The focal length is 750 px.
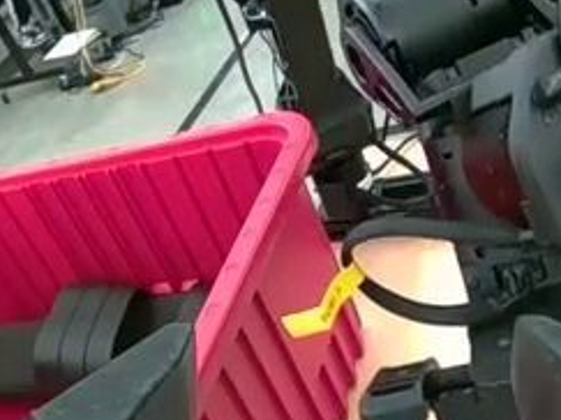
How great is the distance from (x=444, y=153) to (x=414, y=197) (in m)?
0.45

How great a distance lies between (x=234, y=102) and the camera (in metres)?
3.42

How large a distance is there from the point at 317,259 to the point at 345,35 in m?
0.22

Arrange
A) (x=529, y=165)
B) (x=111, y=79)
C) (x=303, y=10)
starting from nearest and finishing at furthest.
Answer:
(x=529, y=165) → (x=303, y=10) → (x=111, y=79)

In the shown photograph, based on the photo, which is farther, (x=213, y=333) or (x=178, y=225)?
(x=178, y=225)

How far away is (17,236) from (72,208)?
79mm

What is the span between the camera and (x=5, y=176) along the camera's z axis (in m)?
0.68

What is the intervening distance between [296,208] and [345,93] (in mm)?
207

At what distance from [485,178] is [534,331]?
7.15 inches

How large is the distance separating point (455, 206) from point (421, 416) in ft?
0.32

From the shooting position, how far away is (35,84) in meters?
4.76

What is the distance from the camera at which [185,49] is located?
13.885ft

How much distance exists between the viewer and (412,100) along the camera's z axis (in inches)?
11.95

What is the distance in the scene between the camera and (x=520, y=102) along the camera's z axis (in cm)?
24.8

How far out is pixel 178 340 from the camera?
3.84 inches

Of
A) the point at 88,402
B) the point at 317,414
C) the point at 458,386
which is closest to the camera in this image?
the point at 88,402

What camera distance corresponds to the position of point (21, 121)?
4274 millimetres

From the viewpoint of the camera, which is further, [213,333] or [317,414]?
[317,414]

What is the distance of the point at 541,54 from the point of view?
9.83 inches

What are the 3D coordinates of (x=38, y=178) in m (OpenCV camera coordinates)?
(-0.214, -0.028, 0.661)

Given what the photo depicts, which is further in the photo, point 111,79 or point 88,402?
point 111,79

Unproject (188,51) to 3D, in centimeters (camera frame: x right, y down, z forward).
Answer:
(-52.0, -89.0, 421.6)

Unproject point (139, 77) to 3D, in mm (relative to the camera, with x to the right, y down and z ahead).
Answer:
(-780, -735, 4145)
